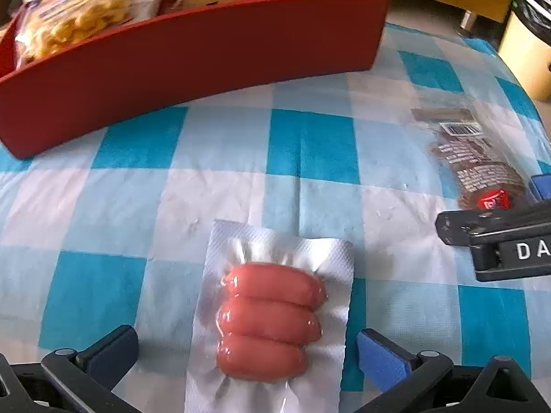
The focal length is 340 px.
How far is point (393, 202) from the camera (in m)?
0.178
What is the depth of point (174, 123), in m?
0.204
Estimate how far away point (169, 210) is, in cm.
17.7
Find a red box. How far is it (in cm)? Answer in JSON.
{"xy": [175, 58], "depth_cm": 17.9}
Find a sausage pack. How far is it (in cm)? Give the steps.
Location: (271, 316)
Opposite edges: (194, 318), (344, 337)
Span in the image = sqrt((344 - 194)^2 + (337 - 318)^2) = 151 px
Real span: about 6.9 cm
Depth = focal length * real span / span in the image = 340 * 6.9 / 151 = 15.5 cm
